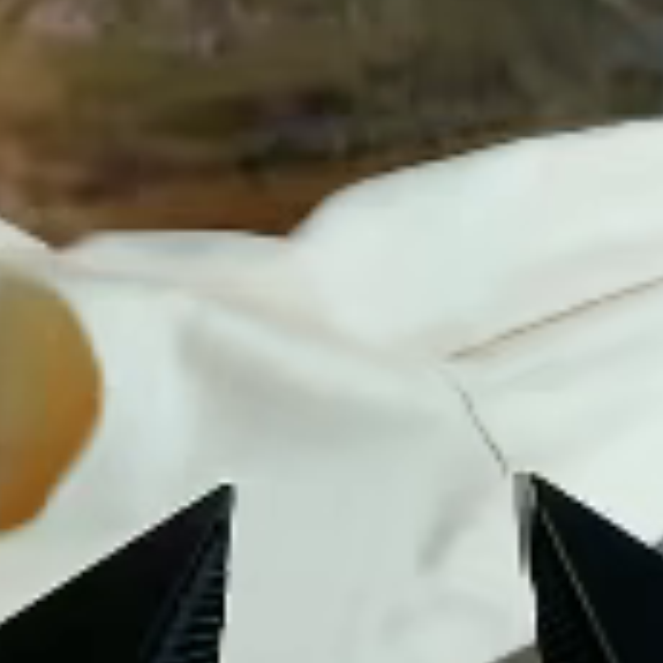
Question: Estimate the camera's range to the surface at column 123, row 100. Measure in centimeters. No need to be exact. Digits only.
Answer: 32

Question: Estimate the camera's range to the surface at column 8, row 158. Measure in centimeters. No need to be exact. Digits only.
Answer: 29

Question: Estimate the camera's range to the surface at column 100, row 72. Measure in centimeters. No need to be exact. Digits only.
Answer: 31

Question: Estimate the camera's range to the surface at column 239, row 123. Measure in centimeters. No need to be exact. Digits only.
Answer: 35

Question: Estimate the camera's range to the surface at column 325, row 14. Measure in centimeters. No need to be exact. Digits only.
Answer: 37

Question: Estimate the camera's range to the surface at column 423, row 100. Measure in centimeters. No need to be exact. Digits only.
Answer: 41

